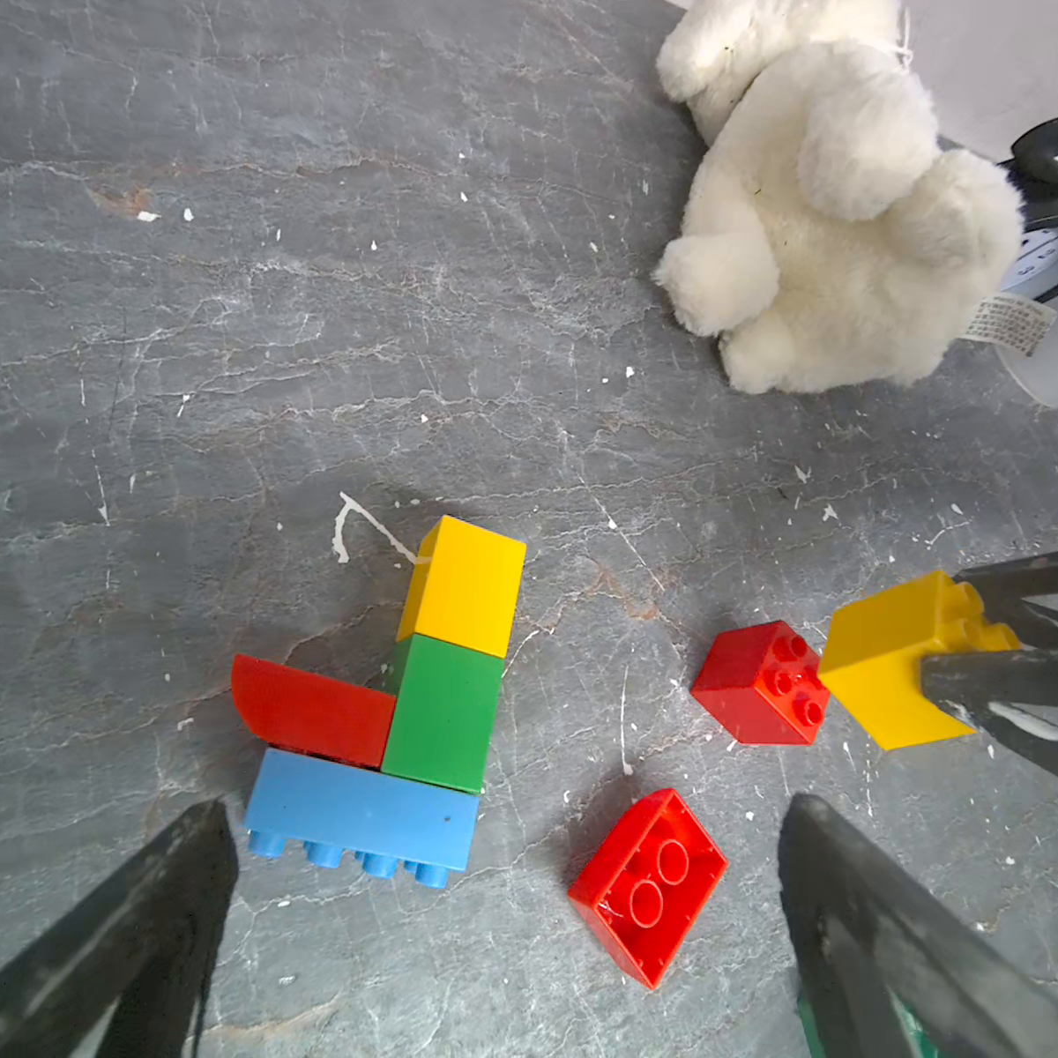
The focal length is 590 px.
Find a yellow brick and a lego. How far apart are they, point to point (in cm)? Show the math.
Yellow brick: pixel (463, 592), depth ≈ 19.6 cm
Lego: pixel (644, 887), depth ≈ 20.3 cm
Offset across the image ≈ 11.4 cm
Depth offset = 20.3 − 19.6 = 0.7 cm
Straight-line distance = √(offset across the image² + depth offset²) = √(11.4² + 0.7²) = 11.4 cm
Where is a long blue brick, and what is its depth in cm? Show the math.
Position in the image: (380, 817)
Edges: (250, 798), (470, 846)
Apparent size = √((470 − 250)² + (846 − 798)²) = 225 px
Real size ≈ 6.3 cm
Distance from the camera = focal length × real size ÷ apparent size = 590 × 6.3 ÷ 225 = 16.5 cm
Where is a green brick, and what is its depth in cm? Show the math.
Position in the image: (445, 681)
Edges: (395, 704), (493, 723)
Apparent size = √((493 − 395)² + (723 − 704)²) = 100 px
Real size ≈ 3.1 cm
Distance from the camera = focal length × real size ÷ apparent size = 590 × 3.1 ÷ 100 = 18.3 cm
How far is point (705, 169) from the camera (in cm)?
31.5
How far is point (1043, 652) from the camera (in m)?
0.15
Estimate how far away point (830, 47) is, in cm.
27.3
